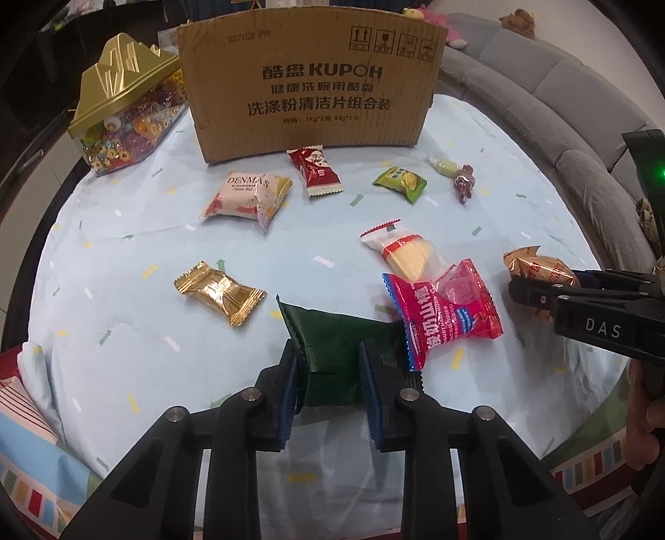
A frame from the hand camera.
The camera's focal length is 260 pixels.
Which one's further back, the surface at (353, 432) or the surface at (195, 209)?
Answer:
The surface at (195, 209).
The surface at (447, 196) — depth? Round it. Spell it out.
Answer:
Twenty-one centimetres.
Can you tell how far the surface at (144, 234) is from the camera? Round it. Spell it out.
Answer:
Eighteen centimetres.
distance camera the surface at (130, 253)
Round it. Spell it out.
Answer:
Seventeen centimetres.
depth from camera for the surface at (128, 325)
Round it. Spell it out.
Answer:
Fourteen centimetres.
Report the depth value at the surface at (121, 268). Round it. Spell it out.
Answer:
Sixteen centimetres.
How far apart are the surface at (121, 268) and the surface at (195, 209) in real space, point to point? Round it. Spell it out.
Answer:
Eight centimetres.
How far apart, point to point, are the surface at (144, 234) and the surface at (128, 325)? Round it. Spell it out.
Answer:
Eight centimetres.
